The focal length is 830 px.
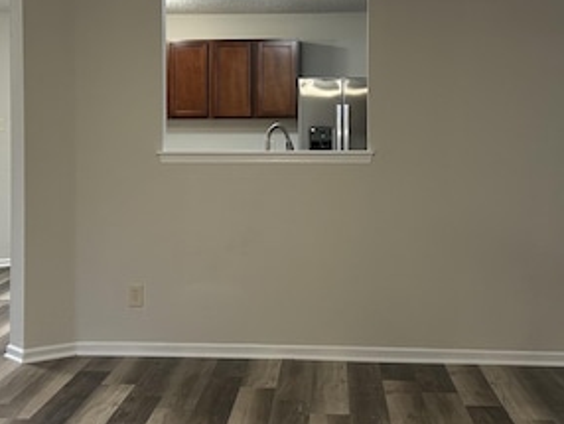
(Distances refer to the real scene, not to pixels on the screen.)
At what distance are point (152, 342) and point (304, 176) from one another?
4.14 feet

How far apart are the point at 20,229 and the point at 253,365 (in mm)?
1475

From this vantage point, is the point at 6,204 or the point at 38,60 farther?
the point at 6,204

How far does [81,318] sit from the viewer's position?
4.70 meters

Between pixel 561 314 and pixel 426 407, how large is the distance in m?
1.13

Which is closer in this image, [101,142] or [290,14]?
[101,142]

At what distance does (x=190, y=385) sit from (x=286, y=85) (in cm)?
390

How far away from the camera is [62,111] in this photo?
4.55 m

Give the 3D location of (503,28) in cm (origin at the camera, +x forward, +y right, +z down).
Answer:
(445, 119, -99)

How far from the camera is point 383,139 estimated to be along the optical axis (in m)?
4.54

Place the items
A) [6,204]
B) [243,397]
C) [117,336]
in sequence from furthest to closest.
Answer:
[6,204] > [117,336] > [243,397]

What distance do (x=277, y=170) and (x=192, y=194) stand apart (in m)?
0.49

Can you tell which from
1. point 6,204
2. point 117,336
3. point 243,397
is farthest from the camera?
point 6,204

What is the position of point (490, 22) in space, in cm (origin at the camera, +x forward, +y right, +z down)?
(445, 112, -102)

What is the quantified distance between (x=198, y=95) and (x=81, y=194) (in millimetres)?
3049

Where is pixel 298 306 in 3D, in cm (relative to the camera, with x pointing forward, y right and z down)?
(466, 9, 51)

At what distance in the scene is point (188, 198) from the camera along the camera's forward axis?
4.64m

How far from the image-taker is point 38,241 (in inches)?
179

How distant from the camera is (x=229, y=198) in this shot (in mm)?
4630

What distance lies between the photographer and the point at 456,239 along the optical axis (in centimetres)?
456

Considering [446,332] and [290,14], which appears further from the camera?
[290,14]

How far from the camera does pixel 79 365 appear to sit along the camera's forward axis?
4.47m

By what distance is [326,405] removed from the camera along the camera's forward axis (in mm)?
3895
